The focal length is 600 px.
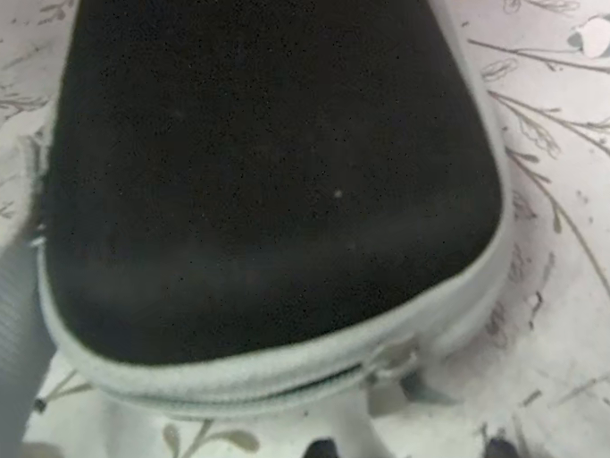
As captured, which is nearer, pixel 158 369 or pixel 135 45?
pixel 158 369

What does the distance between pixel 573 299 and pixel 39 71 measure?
0.506ft

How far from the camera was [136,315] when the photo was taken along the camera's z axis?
0.093 m

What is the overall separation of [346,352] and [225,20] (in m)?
0.064

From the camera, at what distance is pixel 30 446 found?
0.123 m

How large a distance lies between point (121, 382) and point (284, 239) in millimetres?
30

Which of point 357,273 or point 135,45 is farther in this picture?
point 135,45

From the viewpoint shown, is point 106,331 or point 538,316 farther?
point 538,316

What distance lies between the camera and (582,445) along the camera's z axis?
0.102 meters

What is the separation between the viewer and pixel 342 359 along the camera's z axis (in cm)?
9.2

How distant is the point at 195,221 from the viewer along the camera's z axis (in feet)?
0.316

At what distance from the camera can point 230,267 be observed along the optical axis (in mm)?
93

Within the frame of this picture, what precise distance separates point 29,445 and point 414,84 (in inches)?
3.60

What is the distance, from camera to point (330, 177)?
98mm

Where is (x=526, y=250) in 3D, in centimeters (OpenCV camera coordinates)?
(4.7, 0.4, 12.3)

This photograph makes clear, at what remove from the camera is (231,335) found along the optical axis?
0.093 m

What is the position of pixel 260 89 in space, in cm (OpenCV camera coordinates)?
(-0.7, -2.3, 10.8)

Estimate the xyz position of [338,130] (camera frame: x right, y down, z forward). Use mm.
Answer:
(6, -16, 102)

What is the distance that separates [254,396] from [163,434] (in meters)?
0.030

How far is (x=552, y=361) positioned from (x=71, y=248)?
8.4 cm

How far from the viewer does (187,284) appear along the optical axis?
9.3 centimetres
